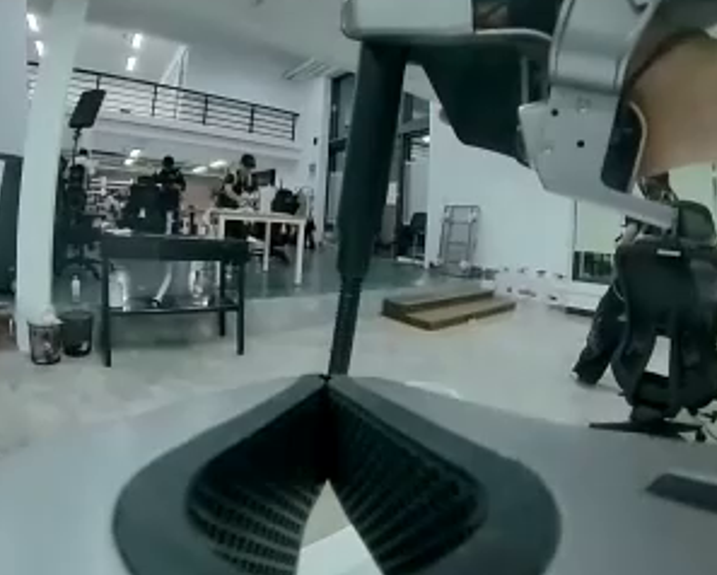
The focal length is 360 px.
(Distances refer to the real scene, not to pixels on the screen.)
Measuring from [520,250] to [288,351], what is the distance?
3623 millimetres

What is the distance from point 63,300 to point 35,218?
2.288 feet

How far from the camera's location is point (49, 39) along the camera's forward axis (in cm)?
156.7

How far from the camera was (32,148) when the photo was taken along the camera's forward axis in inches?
66.69

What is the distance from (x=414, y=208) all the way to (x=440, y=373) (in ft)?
12.17

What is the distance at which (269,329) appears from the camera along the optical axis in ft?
10.75

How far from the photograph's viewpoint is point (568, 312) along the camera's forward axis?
14.794 feet

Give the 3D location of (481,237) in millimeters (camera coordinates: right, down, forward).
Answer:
(1830, -685, 5296)

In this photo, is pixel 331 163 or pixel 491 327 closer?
pixel 491 327

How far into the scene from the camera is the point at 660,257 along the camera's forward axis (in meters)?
1.28

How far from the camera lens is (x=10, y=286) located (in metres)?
2.07

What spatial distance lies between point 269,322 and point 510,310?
9.962 feet

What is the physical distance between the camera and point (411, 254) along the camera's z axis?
19.686 ft

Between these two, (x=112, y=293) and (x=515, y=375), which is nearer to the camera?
(x=112, y=293)

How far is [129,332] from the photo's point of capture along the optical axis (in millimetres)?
2598

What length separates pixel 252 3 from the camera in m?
2.39

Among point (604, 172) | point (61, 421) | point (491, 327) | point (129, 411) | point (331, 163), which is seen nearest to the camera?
point (604, 172)

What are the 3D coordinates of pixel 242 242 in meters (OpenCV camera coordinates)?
(-0.826, -0.301, 2.516)

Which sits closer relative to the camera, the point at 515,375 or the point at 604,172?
the point at 604,172

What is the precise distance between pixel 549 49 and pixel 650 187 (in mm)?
76

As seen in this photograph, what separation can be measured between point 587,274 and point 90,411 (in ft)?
17.45

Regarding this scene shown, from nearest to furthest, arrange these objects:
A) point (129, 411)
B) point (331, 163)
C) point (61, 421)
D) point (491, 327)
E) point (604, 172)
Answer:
point (604, 172) < point (61, 421) < point (129, 411) < point (491, 327) < point (331, 163)

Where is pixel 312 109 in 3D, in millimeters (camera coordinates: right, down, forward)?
(-748, -2955, 5567)
